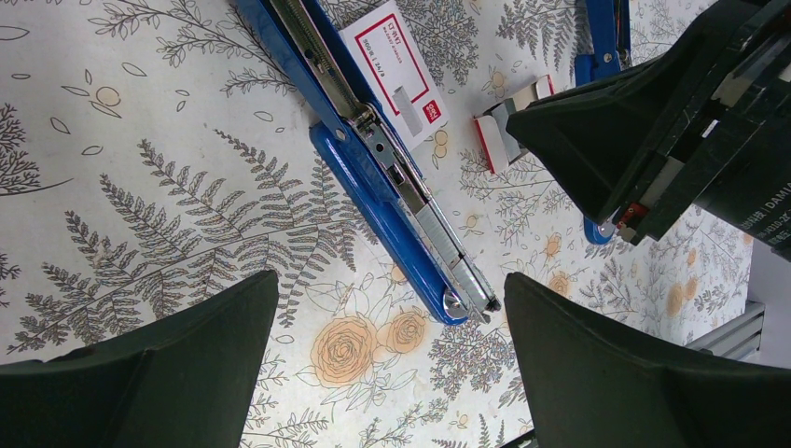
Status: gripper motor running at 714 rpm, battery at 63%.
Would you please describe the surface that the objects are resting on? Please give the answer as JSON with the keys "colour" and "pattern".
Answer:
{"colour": "white", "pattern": "line-drawn leaves and ferns with orange flowers"}
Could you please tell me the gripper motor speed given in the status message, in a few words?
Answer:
714 rpm
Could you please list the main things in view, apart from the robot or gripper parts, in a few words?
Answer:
Two staplers, a white and red box, another small red and white item, patterned covering
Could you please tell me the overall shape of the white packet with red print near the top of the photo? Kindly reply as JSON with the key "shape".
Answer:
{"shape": "rectangular"}
Distance from the jaw tips to the stapler located at (373, 177) along the approach axis? A rough figure will do. Say it as you would aloud.
Answer:
Six centimetres.
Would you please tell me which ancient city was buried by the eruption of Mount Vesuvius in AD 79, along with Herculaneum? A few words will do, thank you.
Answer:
Pompeii
